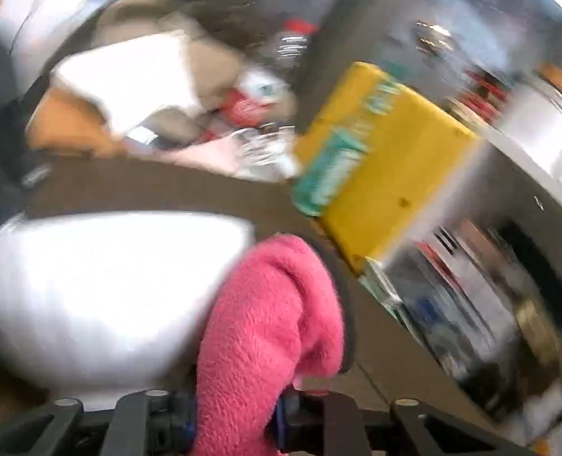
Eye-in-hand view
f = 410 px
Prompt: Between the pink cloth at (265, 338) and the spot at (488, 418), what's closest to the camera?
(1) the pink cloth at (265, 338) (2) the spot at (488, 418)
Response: (1) the pink cloth at (265, 338)

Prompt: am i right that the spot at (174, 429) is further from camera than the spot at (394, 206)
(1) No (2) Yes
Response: (1) No

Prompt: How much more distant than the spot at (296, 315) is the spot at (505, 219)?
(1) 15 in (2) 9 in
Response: (1) 15 in

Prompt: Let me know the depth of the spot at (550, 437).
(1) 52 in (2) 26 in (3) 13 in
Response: (3) 13 in

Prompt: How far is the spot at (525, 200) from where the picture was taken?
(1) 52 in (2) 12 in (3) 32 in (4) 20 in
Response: (4) 20 in

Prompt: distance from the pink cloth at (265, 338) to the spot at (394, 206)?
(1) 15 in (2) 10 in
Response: (1) 15 in

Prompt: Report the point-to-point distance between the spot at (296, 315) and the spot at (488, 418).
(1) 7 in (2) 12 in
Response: (2) 12 in

